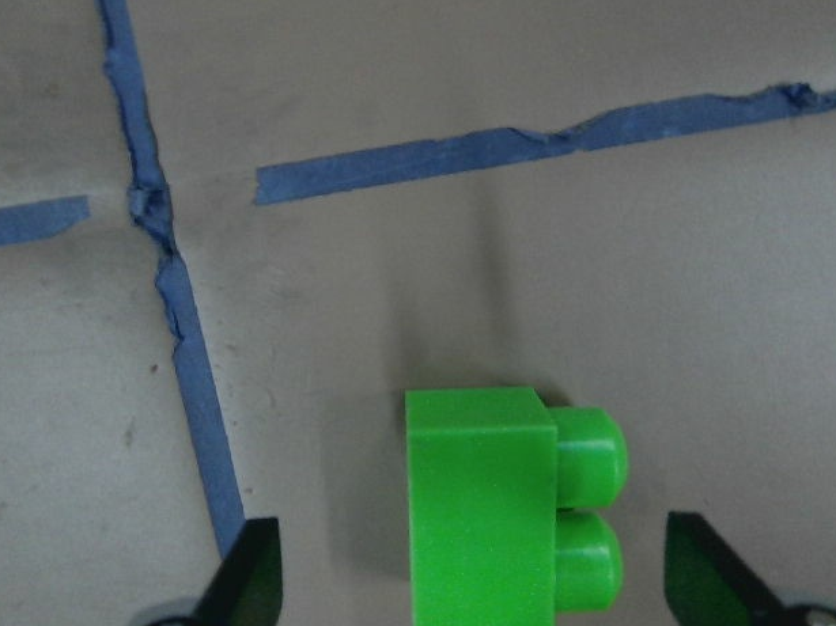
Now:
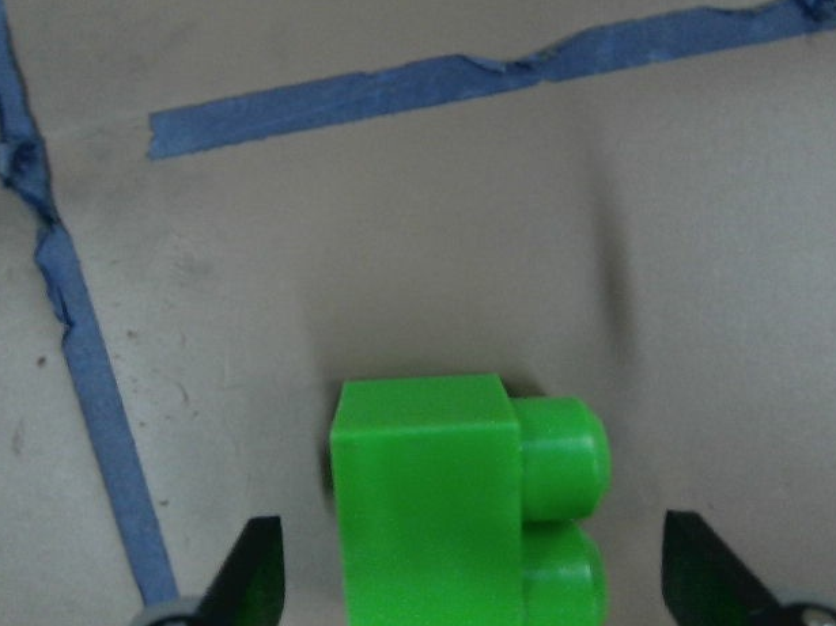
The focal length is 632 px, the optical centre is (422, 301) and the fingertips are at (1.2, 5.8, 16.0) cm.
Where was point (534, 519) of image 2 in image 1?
[565, 506]
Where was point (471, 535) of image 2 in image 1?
[515, 517]
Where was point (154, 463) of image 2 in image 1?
[243, 456]
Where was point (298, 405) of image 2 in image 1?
[367, 409]
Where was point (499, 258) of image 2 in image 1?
[537, 292]
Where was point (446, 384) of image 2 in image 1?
[492, 395]
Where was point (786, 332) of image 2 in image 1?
[770, 357]
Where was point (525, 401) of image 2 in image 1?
[558, 409]
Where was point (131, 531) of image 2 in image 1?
[219, 514]
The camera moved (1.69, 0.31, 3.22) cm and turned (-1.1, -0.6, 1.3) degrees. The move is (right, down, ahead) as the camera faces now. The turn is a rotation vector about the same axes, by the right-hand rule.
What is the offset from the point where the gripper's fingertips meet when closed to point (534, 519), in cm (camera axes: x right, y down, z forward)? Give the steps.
In image 1: (565, 506)
Lens distortion: small
Without the rotation = (565, 506) rotated by (1.1, 0.6, -1.3) degrees = (576, 490)
Disparity in x = 576 - 534 = 42 px
Pixels from centre = 576 - 422 = 154 px
Depth = (focal length * move right - pixels from centre * move ahead) / disparity = (632 * 1.69 - 154 * 3.22) / 42 = (1068.08 - 495.88) / 42 = 572.2 / 42 = 13.6 cm
Right of the camera = (x - centre x) * depth / focal length = (534 - 422) * 13.6 / 632 = 2.4 cm
Down from the camera = (y - centre y) * depth / focal length = (519 - 301) * 13.6 / 632 = 4.7 cm
From the fingertips = (right, down, depth) - fingertips = (2.4, 4.7, 13.6) - (1.2, 5.8, 16.0) = (1.2, -1.1, -2.4) cm
Would the fingertips close on that exact spot? maybe
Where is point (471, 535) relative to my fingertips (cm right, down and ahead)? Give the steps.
In image 1: (515, 517)
Lens distortion: small
Without the rotation = (515, 517) rotated by (1.1, 0.6, -1.3) degrees = (526, 502)
Disparity in x = 526 - 471 = 55 px
Pixels from centre = 526 - 422 = 104 px
Depth = (focal length * move right - pixels from centre * move ahead) / disparity = (632 * 1.69 - 104 * 3.22) / 55 = (1068.08 - 334.88) / 55 = 733.2 / 55 = 13.3 cm
Right of the camera = (x - centre x) * depth / focal length = (471 - 422) * 13.3 / 632 = 1.0 cm
Down from the camera = (y - centre y) * depth / focal length = (535 - 301) * 13.3 / 632 = 4.9 cm
From the fingertips = (right, down, depth) - fingertips = (1.0, 4.9, 13.3) - (1.2, 5.8, 16.0) = (-0.2, -0.9, -2.7) cm
Would the fingertips close on that exact spot? maybe
